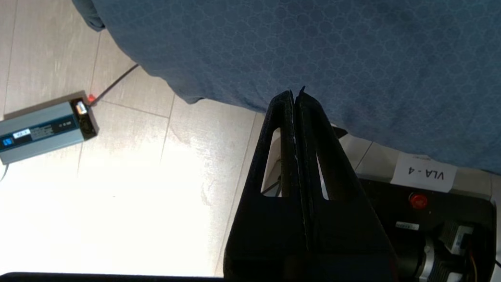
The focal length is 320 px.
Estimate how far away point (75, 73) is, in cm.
72.4
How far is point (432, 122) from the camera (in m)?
0.212
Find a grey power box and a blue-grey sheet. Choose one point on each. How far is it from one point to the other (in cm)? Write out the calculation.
Grey power box: pixel (55, 127), depth ≈ 71.7 cm
Blue-grey sheet: pixel (416, 25), depth ≈ 16.7 cm
Difference in the image plane ≈ 57.1 cm
Depth difference = 71.7 − 16.7 = 55.0 cm
Distance = √(difference in the image plane² + depth difference²) = √(57.1² + 55.0²) = 79.3 cm
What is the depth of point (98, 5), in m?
0.203
